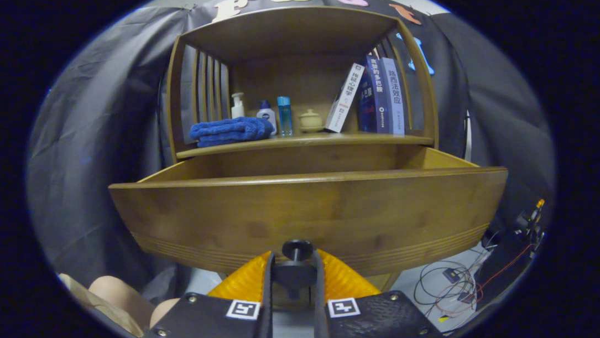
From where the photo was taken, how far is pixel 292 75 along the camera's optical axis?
59.5 cm

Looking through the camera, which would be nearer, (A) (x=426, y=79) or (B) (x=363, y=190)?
(B) (x=363, y=190)

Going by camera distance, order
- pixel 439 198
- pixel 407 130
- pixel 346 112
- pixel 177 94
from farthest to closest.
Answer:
pixel 346 112, pixel 407 130, pixel 177 94, pixel 439 198

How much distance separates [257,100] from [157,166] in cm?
53.8

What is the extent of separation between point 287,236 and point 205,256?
0.103 meters

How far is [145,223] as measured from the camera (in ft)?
0.509

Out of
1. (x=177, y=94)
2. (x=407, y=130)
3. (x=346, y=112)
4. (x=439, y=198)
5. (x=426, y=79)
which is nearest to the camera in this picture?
(x=439, y=198)

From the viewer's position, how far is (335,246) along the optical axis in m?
0.143

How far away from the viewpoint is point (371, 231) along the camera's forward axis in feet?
0.454

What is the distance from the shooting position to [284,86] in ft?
1.994

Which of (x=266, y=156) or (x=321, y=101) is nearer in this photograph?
(x=266, y=156)

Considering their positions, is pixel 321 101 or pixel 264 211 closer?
pixel 264 211

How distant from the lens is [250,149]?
313 mm

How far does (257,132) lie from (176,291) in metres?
0.776

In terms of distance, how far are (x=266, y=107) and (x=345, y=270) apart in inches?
22.73

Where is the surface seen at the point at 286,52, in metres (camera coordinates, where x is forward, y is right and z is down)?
(0.539, -0.046, -0.505)

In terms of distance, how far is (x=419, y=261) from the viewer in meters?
0.146

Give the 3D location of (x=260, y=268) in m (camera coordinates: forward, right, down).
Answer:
(0.107, -0.028, 0.079)

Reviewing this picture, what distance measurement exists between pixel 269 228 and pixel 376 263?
0.380 ft

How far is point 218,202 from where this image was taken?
0.139 meters

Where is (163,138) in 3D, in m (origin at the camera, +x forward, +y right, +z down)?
(0.639, -0.609, -0.177)

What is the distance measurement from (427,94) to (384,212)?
323 mm

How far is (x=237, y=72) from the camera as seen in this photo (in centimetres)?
59.2
